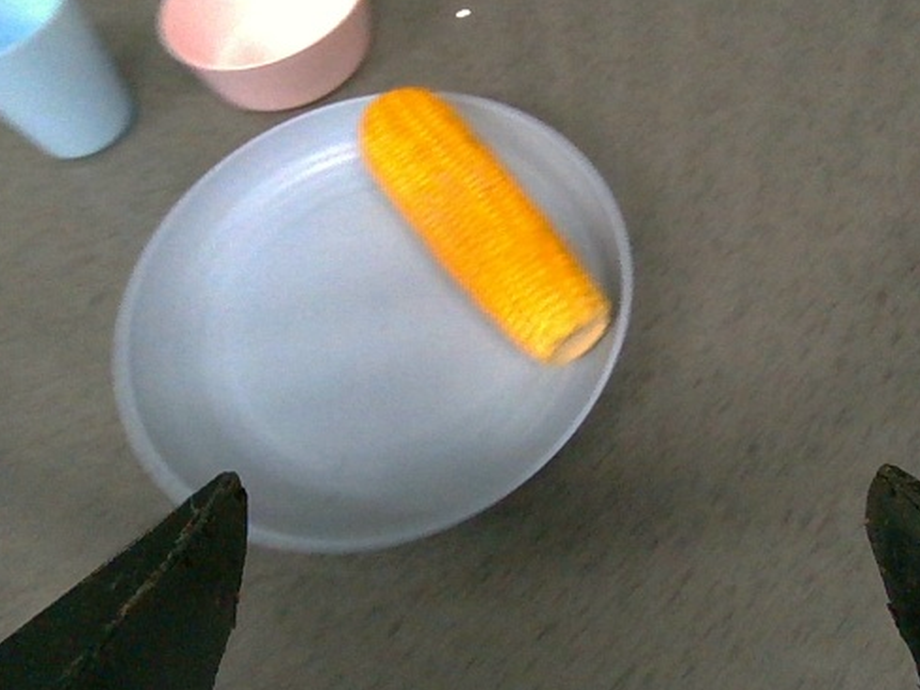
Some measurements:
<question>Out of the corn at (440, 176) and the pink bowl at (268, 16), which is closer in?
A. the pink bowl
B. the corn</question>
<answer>B</answer>
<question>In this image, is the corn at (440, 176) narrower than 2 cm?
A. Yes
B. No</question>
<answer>B</answer>
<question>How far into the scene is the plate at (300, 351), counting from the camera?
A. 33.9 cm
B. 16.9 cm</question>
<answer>A</answer>
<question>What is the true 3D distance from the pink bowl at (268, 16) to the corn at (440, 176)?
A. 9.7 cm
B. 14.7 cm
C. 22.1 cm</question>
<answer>C</answer>
